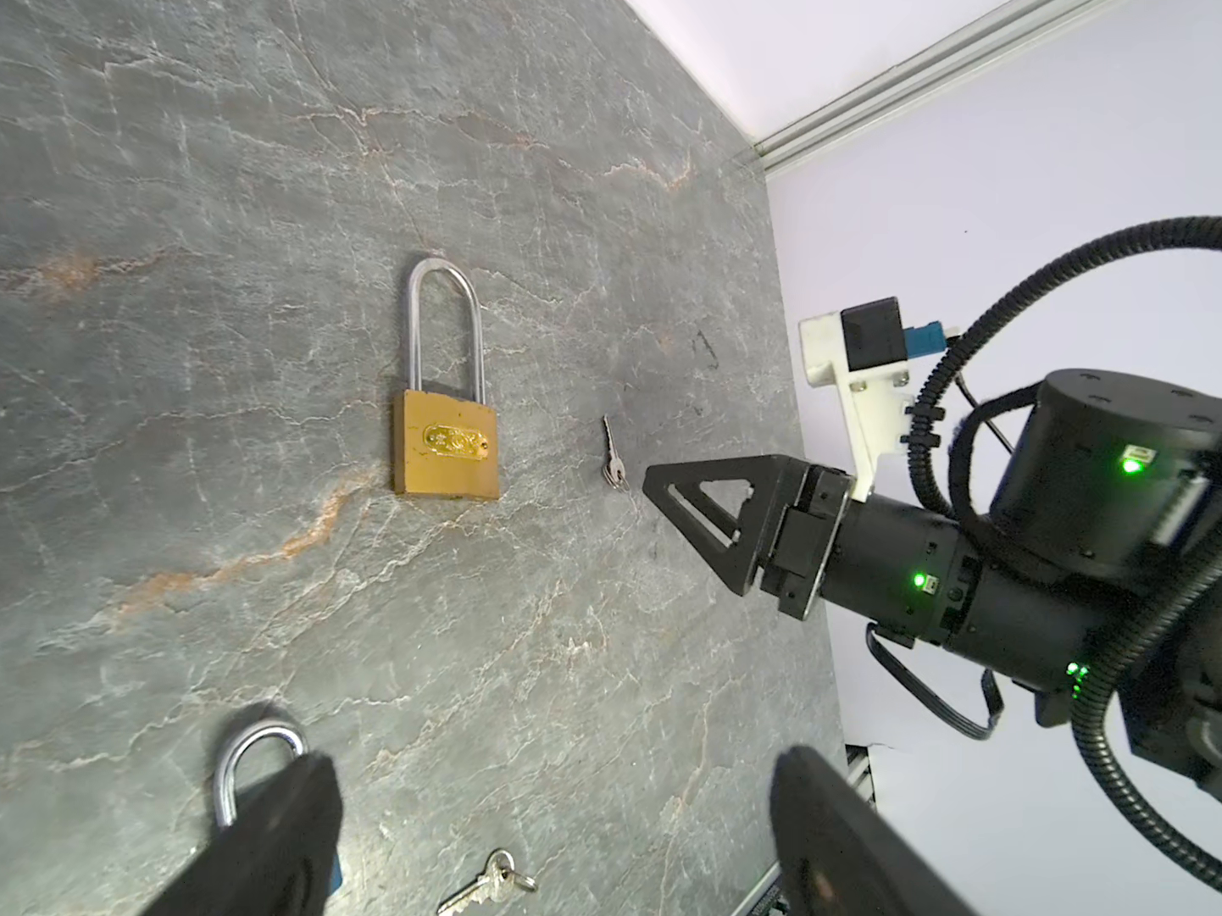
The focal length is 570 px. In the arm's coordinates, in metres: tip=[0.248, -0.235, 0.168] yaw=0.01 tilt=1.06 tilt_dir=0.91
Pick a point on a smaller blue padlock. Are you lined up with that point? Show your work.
Smaller blue padlock: pixel (272, 728)
Where the gripper would land if lowered straight down: (199, 719)
Error right in the image: about 0.023 m
Error up in the image: about -0.004 m
Image right, in the arm's axes = (cos(yaw), sin(yaw)) = (cos(0.01), sin(0.01)) = (1.000, 0.010)
Image up, in the arm's axes = (-sin(yaw), cos(yaw)) = (-0.010, 1.000)
Move = error right * image right + error up * image up = 0.023 * (1.000, 0.010) + (-0.004) * (-0.010, 1.000) = (0.023, -0.004) m
Target = tip + move = (0.248, -0.235) + (0.023, -0.004) = (0.271, -0.239) m
Length of the move = sqrt(0.023^2 + (-0.004)^2) = 0.023 m
Lined up (within 0.02 m)? 0.023 >= 0.02, so no
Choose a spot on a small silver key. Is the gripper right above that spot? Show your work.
Small silver key: pixel (616, 463)
Where the gripper would land if lowered straight down: (199, 719)
Error right in the image: about 0.236 m
Error up in the image: about 0.133 m
Image right, in the arm's axes = (cos(yaw), sin(yaw)) = (cos(0.01), sin(0.01)) = (1.000, 0.010)
Image up, in the arm's axes = (-sin(yaw), cos(yaw)) = (-0.010, 1.000)
Move = error right * image right + error up * image up = 0.236 * (1.000, 0.010) + 0.133 * (-0.010, 1.000) = (0.235, 0.135) m
Target = tip + move = (0.248, -0.235) + (0.235, 0.135) = (0.483, -0.100) m
Length of the move = sqrt(0.235^2 + 0.135^2) = 0.271 m
Lined up (within 0.02 m)? 0.271 >= 0.02, so no
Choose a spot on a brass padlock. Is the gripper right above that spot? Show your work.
Brass padlock: pixel (447, 463)
Where the gripper would land if lowered straight down: (199, 719)
Error right in the image: about 0.084 m
Error up in the image: about 0.098 m
Image right, in the arm's axes = (cos(yaw), sin(yaw)) = (cos(0.01), sin(0.01)) = (1.000, 0.010)
Image up, in the arm's axes = (-sin(yaw), cos(yaw)) = (-0.010, 1.000)
Move = error right * image right + error up * image up = 0.084 * (1.000, 0.010) + 0.098 * (-0.010, 1.000) = (0.083, 0.099) m
Target = tip + move = (0.248, -0.235) + (0.083, 0.099) = (0.331, -0.136) m
Length of the move = sqrt(0.083^2 + 0.099^2) = 0.129 m
Lined up (within 0.02 m)? 0.129 >= 0.02, so no
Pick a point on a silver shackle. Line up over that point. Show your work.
Silver shackle: pixel (430, 265)
Where the gripper would land if lowered straight down: (199, 719)
Error right in the image: about 0.074 m
Error up in the image: about 0.196 m
Image right, in the arm's axes = (cos(yaw), sin(yaw)) = (cos(0.01), sin(0.01)) = (1.000, 0.010)
Image up, in the arm's axes = (-sin(yaw), cos(yaw)) = (-0.010, 1.000)
Move = error right * image right + error up * image up = 0.074 * (1.000, 0.010) + 0.196 * (-0.010, 1.000) = (0.072, 0.197) m
Target = tip + move = (0.248, -0.235) + (0.072, 0.197) = (0.320, -0.038) m
Length of the move = sqrt(0.072^2 + 0.197^2) = 0.210 m
Already lined up (within 0.02 m)? 0.210 >= 0.02, so no
